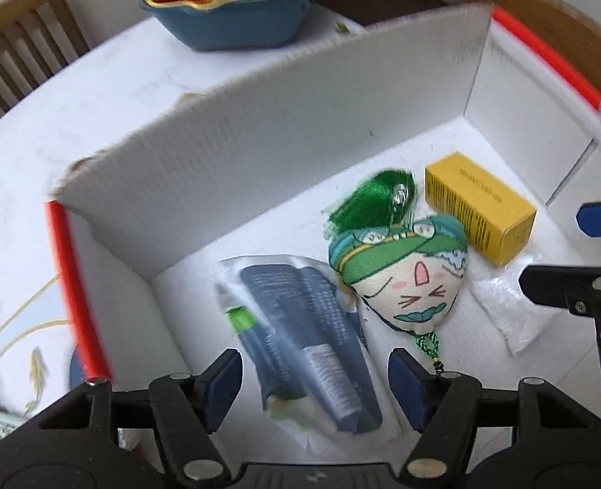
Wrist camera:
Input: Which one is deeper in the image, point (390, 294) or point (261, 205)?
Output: Point (261, 205).
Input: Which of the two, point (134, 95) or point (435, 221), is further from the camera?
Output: Point (134, 95).
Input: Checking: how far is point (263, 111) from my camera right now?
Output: 197 mm.
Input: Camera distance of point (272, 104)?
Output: 196 mm.
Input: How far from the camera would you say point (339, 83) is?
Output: 207 mm.
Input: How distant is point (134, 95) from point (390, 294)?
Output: 317 mm.
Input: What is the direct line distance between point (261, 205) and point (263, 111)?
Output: 77 mm.
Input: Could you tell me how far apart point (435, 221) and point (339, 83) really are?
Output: 96 mm.
